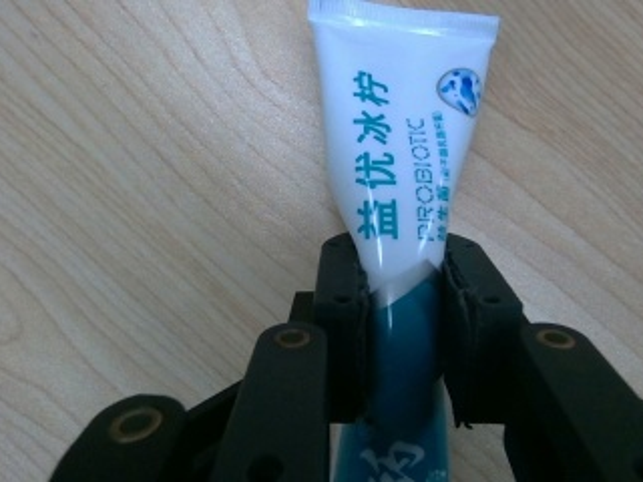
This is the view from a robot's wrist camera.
Next, the distance between the white toothpaste tube at x=404, y=151 and the point at x=404, y=264. Answer: Roughly 0.022 m.
Which has the larger depth value, the white toothpaste tube at x=404, y=151 or the point at x=169, y=288? Answer: The point at x=169, y=288.
Give me the depth of the point at x=161, y=286. Answer: Roughly 0.117 m.
Need depth of the point at x=336, y=127 from the camera. Answer: Roughly 0.086 m.
Estimate how far the point at x=155, y=272 lies from the point at x=207, y=394 in the physical scene. Answer: Roughly 0.034 m.
What's the distance between the point at x=336, y=127 and the point at x=161, y=286? Answer: Roughly 0.064 m.
Compute the norm of the vector from the point at x=151, y=207 to the point at x=169, y=288. Answer: Roughly 0.022 m.
From where the camera is, is the point at x=207, y=394 the more distant one compared to the point at x=404, y=264? Return a boolean. Answer: True
